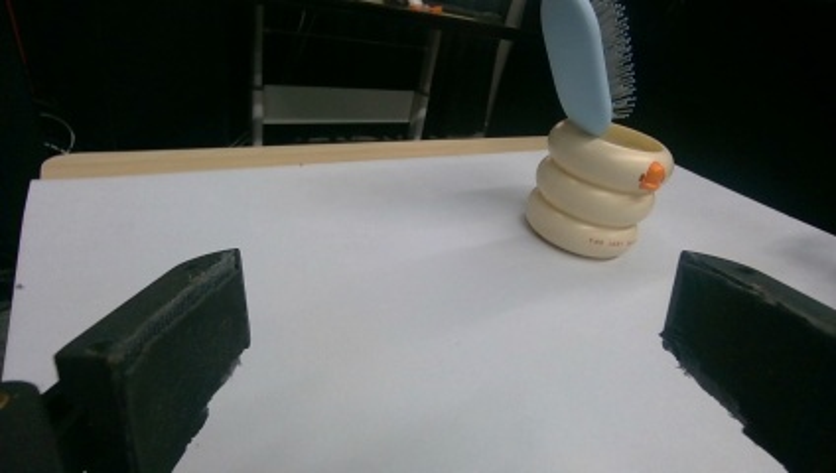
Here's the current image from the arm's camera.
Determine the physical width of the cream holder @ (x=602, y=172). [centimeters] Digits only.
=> 9.5
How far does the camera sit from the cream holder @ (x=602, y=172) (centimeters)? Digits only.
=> 33.1
